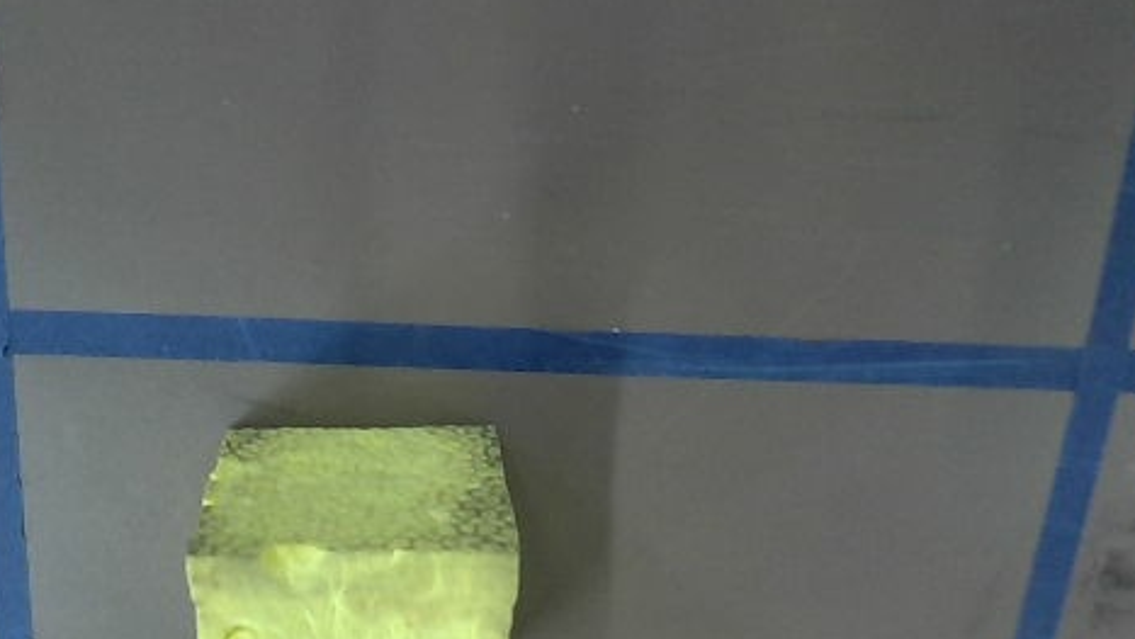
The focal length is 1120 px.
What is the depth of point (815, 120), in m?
0.231
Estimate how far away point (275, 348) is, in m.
0.243
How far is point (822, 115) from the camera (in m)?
0.230
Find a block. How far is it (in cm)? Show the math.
Location: (353, 555)
Endpoints: (197, 637), (508, 627)
Size in pixels = √((508 - 197)² + (637 - 627)²) = 311 px
True size ≈ 5.5 cm
Distance from the camera = focal length · true size / size in pixels = 1120 · 5.5 / 311 = 19.8 cm
